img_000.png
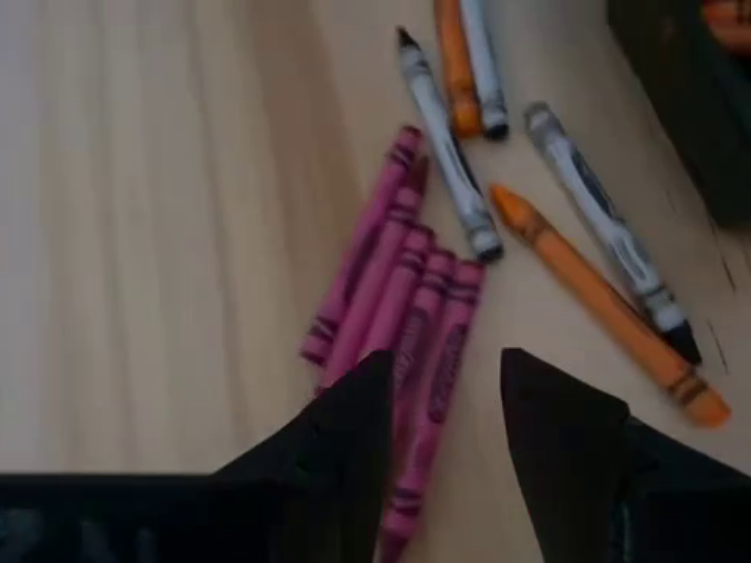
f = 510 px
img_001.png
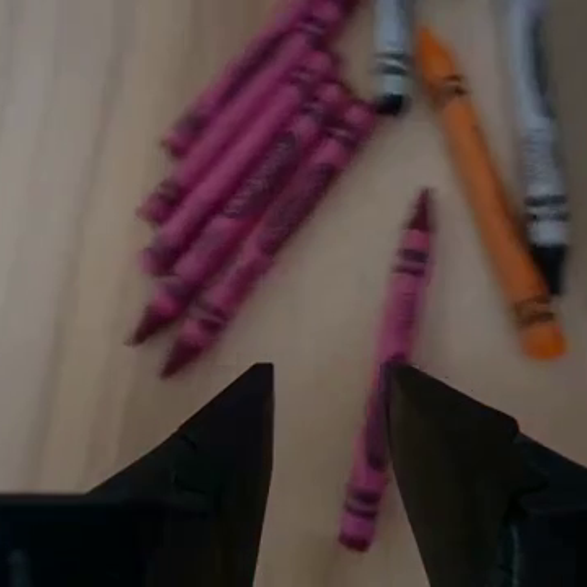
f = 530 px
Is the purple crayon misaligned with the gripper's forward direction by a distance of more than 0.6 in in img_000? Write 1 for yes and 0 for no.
1

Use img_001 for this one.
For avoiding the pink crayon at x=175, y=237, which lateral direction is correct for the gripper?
right

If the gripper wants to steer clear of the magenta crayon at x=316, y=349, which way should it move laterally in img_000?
right

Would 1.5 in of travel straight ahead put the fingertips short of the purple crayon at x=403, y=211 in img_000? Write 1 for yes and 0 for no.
1

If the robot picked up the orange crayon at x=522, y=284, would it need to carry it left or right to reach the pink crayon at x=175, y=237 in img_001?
left

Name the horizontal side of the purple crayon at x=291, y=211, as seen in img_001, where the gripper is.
right

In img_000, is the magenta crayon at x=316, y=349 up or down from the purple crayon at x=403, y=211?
down

